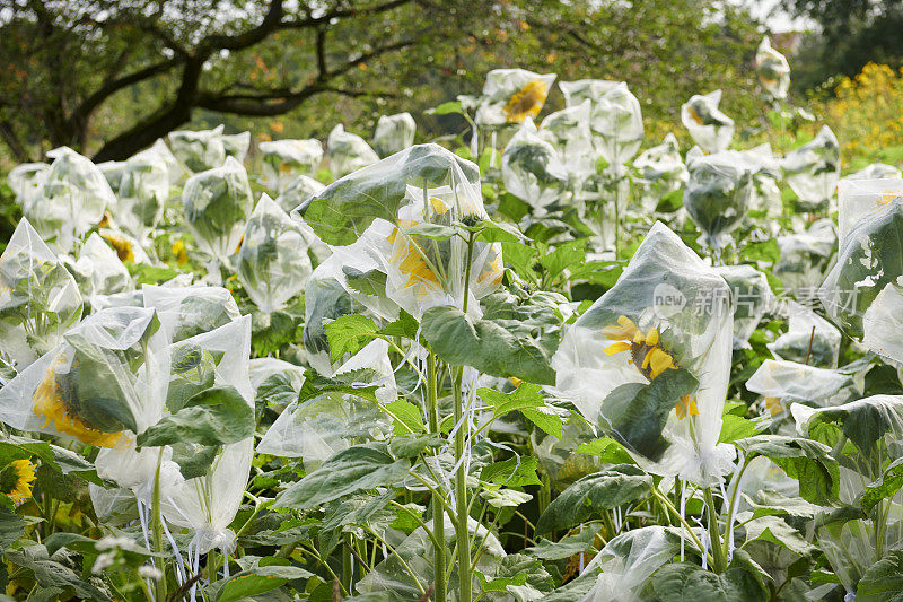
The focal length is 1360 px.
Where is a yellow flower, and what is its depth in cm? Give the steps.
Location: (646, 356)
Edges: (617, 317), (698, 412)
Span in the image = sqrt((698 - 617)^2 + (412 - 317)^2) = 125 px
True span: about 18.9 cm
Depth = focal length * true span / span in the image = 1360 * 18.9 / 125 = 205.6 cm
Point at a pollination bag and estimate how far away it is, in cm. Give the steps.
Location: (656, 360)
Edges: (654, 225), (663, 473)
Span in the image = sqrt((663 - 654)^2 + (473 - 225)^2) = 248 px
True span: about 38.1 cm
Depth = focal length * true span / span in the image = 1360 * 38.1 / 248 = 208.9 cm
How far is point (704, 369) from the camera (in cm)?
208.3
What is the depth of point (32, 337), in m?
2.73
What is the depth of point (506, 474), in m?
2.30
